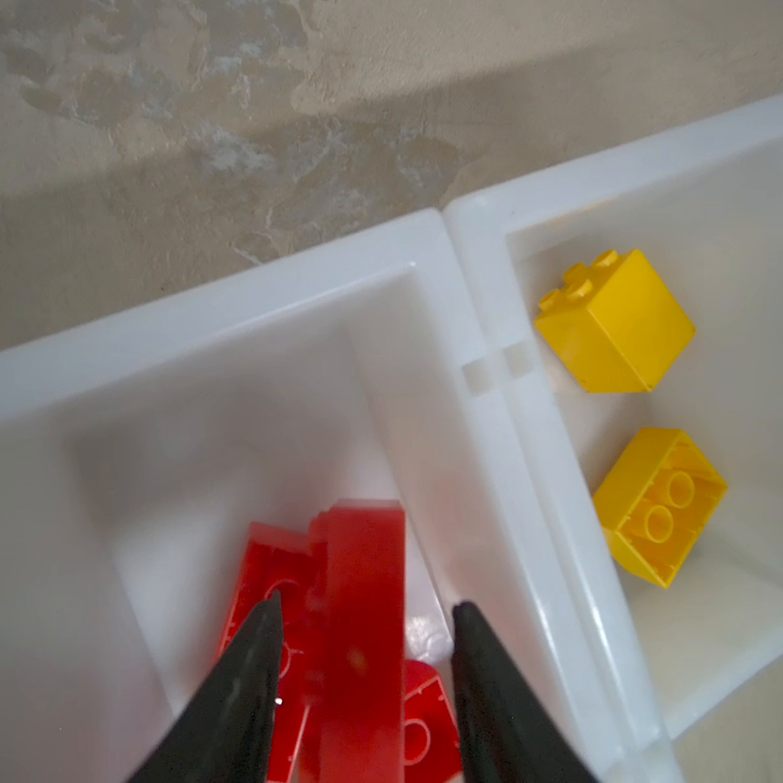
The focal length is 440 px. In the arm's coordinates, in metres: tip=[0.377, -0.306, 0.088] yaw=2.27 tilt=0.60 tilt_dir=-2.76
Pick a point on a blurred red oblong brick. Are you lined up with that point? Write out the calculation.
Blurred red oblong brick: pixel (365, 644)
Spot straight below the gripper: (362, 621)
Error right in the image: about 0.001 m
Error up in the image: about -0.005 m
Image right, in the arm's axes = (cos(yaw), sin(yaw)) = (cos(2.27), sin(2.27)) = (-0.644, 0.765)
Image up, in the arm's axes = (-sin(yaw), cos(yaw)) = (-0.765, -0.644)
Move = error right * image right + error up * image up = 0.001 * (-0.644, 0.765) + (-0.005) * (-0.765, -0.644) = (0.003, 0.004) m
Goal = tip + move = (0.377, -0.306) + (0.003, 0.004) = (0.380, -0.302) m
Distance to move = sqrt(0.003^2 + 0.004^2) = 0.005 m
Lined up (within 0.02 m)? 0.005 < 0.02, so yes
